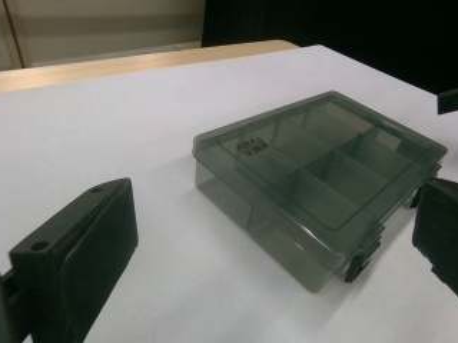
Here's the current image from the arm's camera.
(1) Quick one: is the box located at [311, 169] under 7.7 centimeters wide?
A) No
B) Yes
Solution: A
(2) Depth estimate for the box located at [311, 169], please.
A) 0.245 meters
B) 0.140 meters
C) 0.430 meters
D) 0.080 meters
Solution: A
